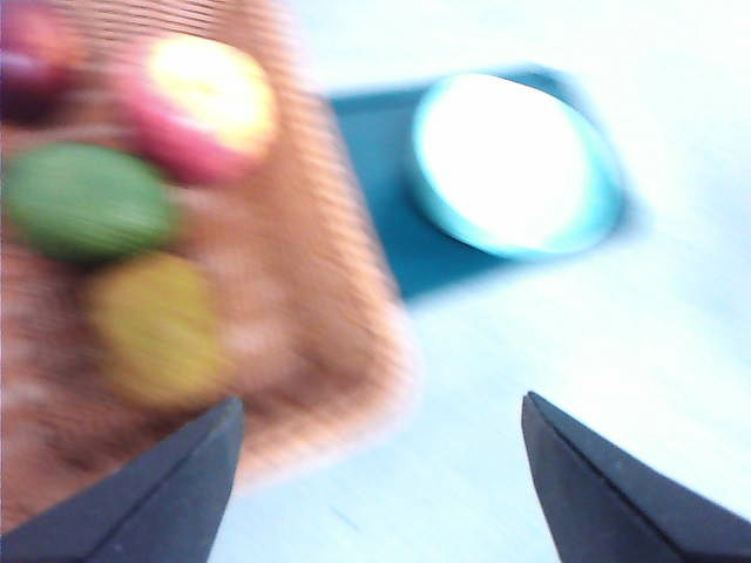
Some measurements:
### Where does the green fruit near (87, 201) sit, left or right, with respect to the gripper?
left

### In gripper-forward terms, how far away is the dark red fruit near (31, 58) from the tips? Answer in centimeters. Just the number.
16.3

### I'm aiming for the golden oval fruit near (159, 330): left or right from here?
left

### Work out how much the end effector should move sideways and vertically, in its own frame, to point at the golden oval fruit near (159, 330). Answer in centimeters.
9.8 to the left / 2.9 down

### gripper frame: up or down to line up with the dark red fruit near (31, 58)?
up

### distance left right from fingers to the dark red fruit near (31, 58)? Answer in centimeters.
16.5 to the left

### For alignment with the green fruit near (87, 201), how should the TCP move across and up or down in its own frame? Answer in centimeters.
13.2 to the left / 2.2 up

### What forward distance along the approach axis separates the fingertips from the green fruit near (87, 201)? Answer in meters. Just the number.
0.128

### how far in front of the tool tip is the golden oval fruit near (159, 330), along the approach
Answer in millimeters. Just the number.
103

